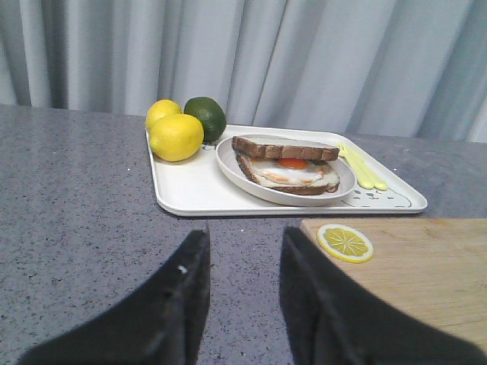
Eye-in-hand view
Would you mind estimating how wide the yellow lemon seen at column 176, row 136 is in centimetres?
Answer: About 7.4 centimeters across.
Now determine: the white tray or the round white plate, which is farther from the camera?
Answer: The round white plate, I'd say.
